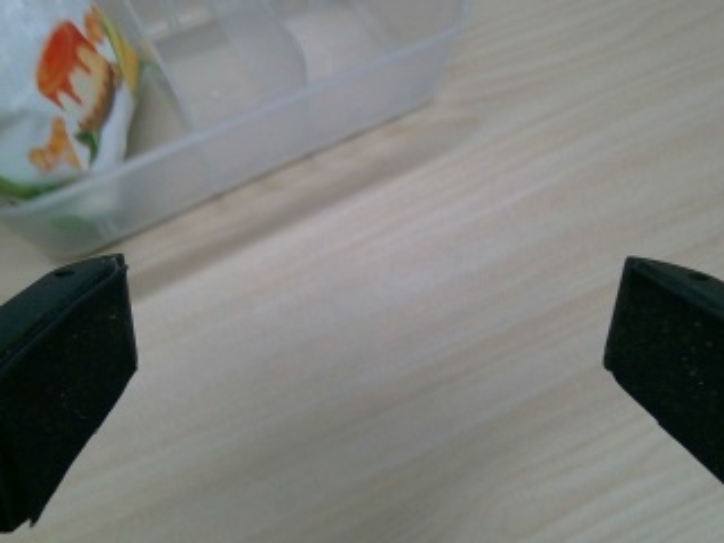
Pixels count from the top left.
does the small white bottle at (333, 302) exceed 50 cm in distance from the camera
I can't answer that: there isn't a small white bottle in the photo.

